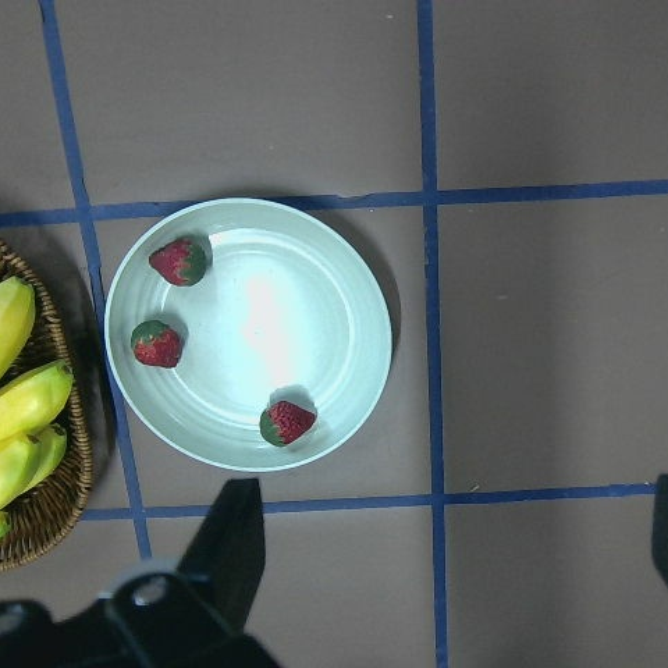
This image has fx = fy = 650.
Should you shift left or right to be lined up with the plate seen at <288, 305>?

Left

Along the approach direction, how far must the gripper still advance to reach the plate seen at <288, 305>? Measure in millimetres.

307 mm

